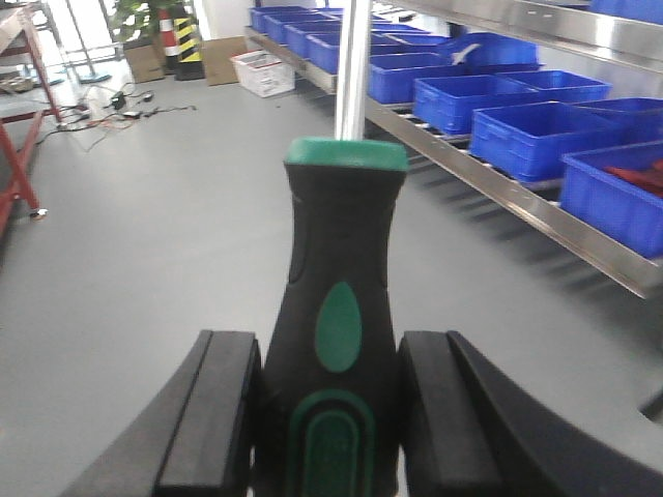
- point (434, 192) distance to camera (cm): 240
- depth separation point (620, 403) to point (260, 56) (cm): 263
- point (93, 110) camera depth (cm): 390
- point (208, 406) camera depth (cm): 9
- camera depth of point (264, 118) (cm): 344
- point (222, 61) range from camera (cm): 414
